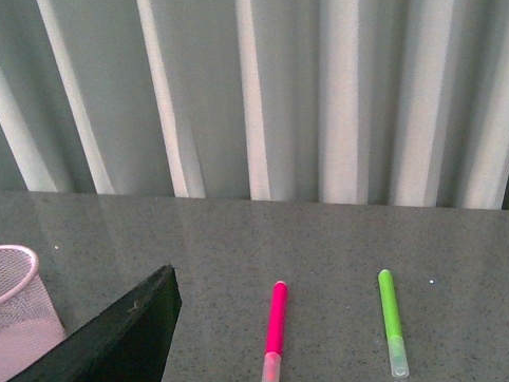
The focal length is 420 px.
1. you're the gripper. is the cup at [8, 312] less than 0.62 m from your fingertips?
Yes.
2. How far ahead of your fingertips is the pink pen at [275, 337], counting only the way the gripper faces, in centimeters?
20.1
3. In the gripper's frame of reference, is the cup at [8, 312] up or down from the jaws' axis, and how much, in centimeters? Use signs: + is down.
17.6
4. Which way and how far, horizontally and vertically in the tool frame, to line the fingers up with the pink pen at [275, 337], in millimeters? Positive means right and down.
(-42, 259)
